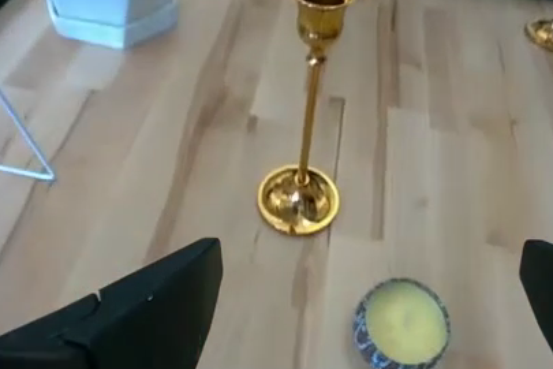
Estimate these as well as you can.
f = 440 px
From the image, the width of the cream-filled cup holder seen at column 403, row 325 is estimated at 60 mm.
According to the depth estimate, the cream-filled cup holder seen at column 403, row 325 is 289 mm from the camera.
